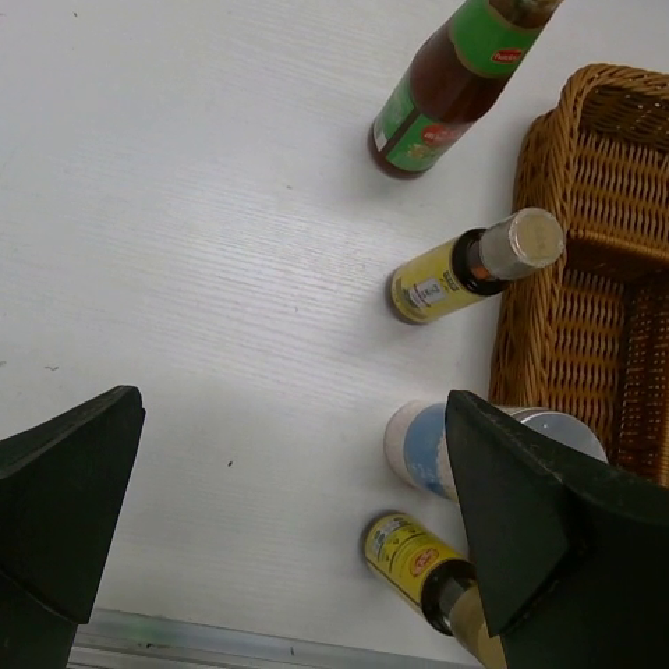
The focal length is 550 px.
[INFO] the wicker tray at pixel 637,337 forward distance from tips along the tool axis: 172 mm
[INFO] end effector tip to the small brown bottle at pixel 474,265 distance: 159 mm
[INFO] the wicker tray left-right relation to gripper: Right
